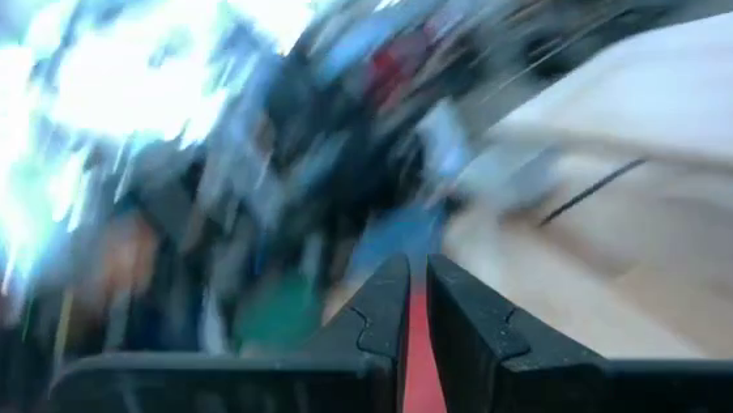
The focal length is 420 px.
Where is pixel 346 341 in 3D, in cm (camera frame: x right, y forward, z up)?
(-0.3, 6.2, -2.0)

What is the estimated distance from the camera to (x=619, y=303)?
36.6 cm

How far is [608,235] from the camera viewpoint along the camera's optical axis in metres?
0.453

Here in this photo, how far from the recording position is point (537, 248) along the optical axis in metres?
0.528

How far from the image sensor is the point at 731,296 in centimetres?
30.1

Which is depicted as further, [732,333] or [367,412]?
[732,333]

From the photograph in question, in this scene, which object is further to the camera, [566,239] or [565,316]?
[566,239]

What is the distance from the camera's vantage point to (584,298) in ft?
1.314

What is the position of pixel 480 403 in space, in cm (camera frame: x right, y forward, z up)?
(1.9, 6.9, -3.3)

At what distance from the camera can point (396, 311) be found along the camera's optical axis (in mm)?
72

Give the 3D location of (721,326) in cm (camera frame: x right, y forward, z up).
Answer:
(25.4, 28.8, -8.6)

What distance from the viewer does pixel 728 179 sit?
1.312ft

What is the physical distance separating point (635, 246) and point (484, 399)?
0.427 m

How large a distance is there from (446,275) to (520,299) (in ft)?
1.364

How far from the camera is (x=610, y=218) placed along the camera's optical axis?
47.6cm

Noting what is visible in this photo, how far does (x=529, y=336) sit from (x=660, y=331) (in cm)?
33.6

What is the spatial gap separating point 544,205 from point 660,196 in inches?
6.84

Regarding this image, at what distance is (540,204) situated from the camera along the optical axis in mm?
619

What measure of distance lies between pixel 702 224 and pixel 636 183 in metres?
0.132

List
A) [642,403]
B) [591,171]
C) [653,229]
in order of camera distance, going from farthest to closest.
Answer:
[591,171] > [653,229] > [642,403]

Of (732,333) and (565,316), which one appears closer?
(732,333)

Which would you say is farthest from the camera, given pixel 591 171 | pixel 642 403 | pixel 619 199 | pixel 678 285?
pixel 591 171

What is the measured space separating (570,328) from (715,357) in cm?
11.7
